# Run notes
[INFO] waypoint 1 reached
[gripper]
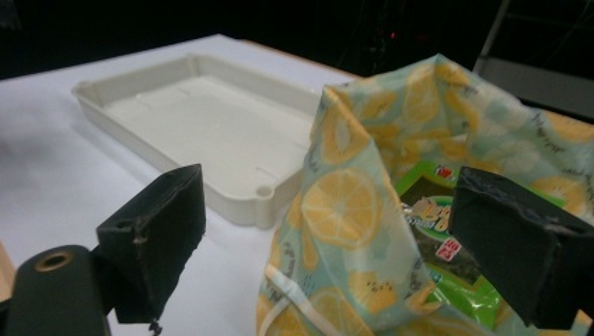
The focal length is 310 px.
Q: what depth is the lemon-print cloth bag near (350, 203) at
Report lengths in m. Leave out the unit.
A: 0.174
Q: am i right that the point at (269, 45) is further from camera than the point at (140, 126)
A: yes
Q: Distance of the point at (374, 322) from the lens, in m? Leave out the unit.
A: 0.139
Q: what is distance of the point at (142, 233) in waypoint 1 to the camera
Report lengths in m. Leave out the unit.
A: 0.059
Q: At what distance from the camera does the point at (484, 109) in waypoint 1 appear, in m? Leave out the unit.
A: 0.238
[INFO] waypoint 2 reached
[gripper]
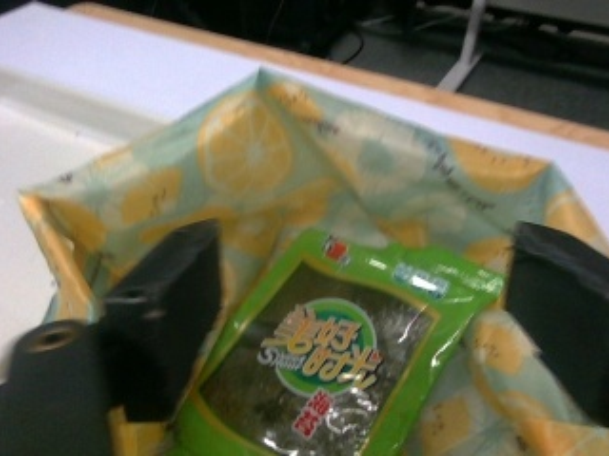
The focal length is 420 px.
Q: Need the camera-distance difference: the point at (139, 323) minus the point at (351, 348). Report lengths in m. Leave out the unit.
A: -0.130
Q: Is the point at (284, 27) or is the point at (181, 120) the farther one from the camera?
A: point at (284, 27)
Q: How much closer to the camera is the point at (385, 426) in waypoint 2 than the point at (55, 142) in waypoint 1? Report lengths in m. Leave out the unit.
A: 0.174
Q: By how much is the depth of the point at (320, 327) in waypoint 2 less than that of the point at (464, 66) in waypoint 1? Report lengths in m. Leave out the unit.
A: 1.475
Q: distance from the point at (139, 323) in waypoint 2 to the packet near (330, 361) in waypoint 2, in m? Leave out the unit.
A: 0.142
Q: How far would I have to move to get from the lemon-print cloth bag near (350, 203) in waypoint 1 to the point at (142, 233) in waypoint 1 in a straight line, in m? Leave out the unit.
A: 0.131
